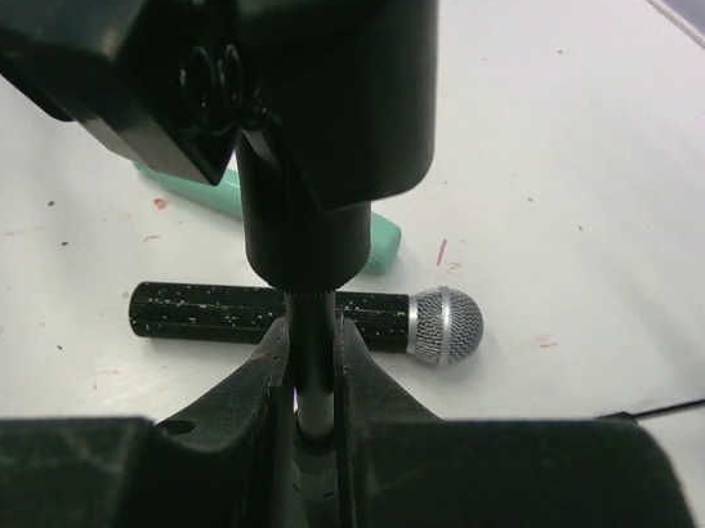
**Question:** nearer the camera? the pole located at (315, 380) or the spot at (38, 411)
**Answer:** The pole located at (315, 380)

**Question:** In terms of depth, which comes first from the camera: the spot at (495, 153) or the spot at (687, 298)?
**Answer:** The spot at (687, 298)

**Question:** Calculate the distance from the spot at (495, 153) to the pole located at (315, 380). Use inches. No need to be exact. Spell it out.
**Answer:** Fourteen inches

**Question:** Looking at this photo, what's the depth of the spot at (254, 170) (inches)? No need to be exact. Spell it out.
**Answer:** Three inches

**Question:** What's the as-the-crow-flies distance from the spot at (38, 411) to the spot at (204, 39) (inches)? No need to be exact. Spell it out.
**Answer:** Fourteen inches

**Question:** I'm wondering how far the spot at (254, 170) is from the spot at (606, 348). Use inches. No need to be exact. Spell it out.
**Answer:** Thirteen inches

